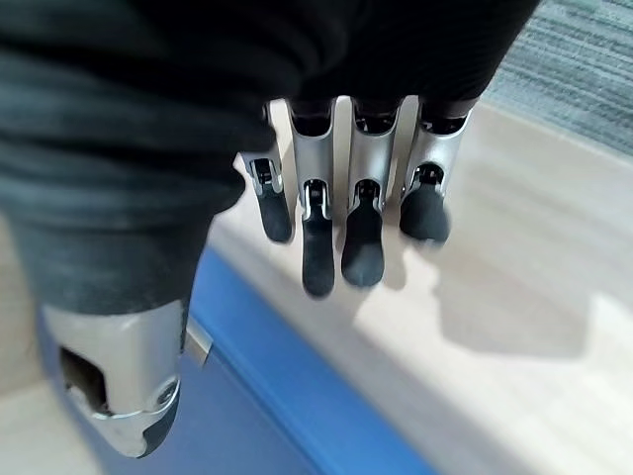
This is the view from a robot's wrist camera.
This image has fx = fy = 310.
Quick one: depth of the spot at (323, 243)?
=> 142 millimeters
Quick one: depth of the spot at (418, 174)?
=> 115 millimeters
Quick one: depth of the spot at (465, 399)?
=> 145 millimeters
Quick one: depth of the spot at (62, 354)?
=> 66 millimeters
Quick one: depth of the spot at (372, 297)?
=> 158 millimeters
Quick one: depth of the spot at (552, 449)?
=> 131 millimeters
